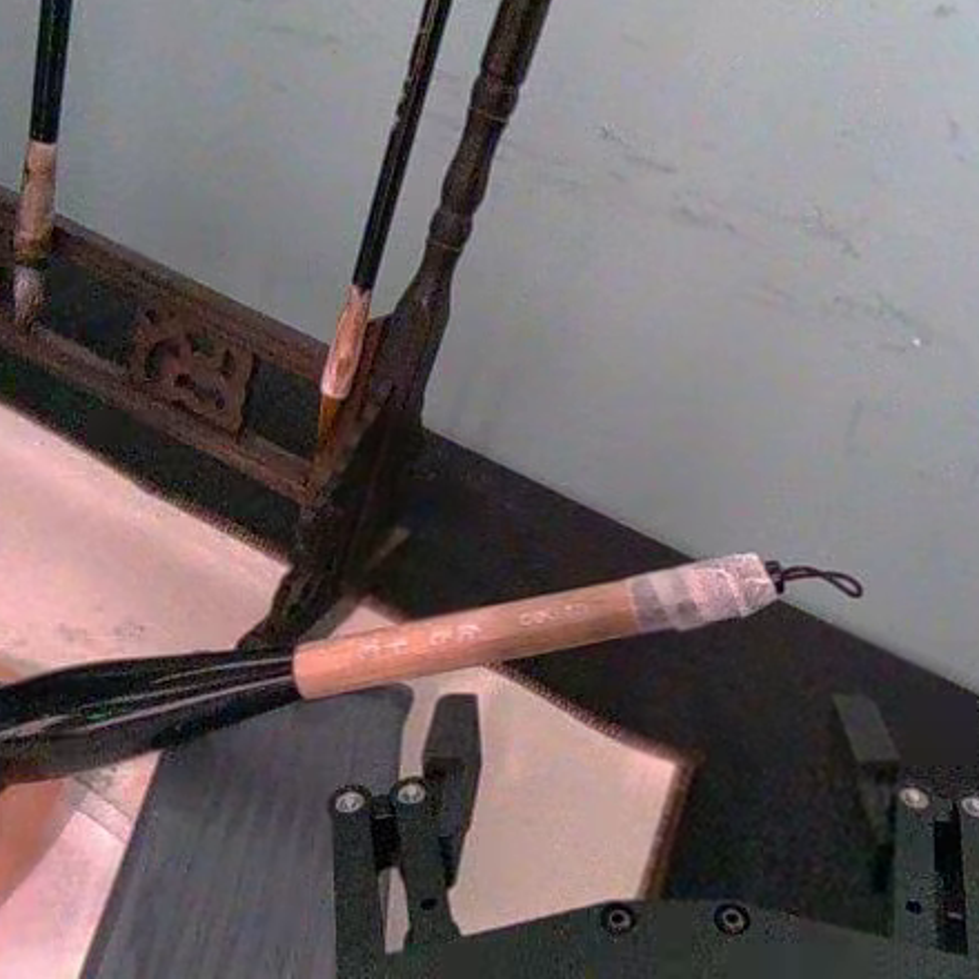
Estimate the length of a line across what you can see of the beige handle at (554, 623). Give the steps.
Real span ≈ 11.2 cm
Opposite edges: (294, 678), (769, 579)
Span in pixels = sqrt((769 - 294)^2 + (678 - 579)^2) = 485 px
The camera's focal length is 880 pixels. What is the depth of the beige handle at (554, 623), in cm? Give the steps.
Distance from the camera = focal length * real span / span in pixels = 880 * 11.2 / 485 = 20.3 cm
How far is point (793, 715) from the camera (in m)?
0.385
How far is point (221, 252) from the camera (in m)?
0.495
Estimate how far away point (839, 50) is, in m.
0.375
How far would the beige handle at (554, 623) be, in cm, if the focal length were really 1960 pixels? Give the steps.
Distance from the camera = focal length * real span / span in pixels = 1960 * 11.2 / 485 = 45.3 cm
